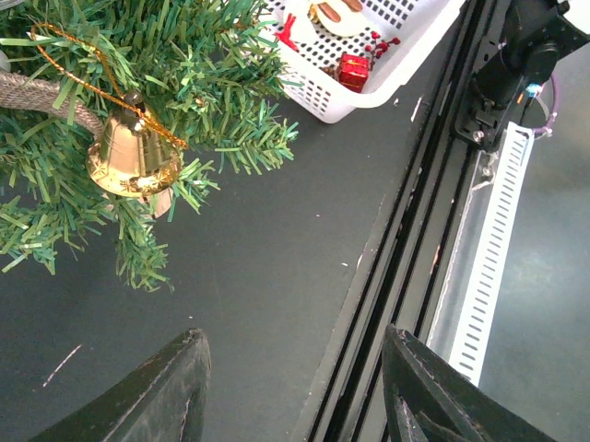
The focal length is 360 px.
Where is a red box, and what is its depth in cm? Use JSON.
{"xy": [353, 68], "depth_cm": 43.5}
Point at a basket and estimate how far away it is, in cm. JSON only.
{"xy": [385, 17], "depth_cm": 50.9}
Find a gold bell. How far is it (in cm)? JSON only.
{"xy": [134, 161], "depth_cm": 13.7}
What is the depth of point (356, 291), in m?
0.400
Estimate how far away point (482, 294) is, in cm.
42.7
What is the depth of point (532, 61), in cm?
41.0
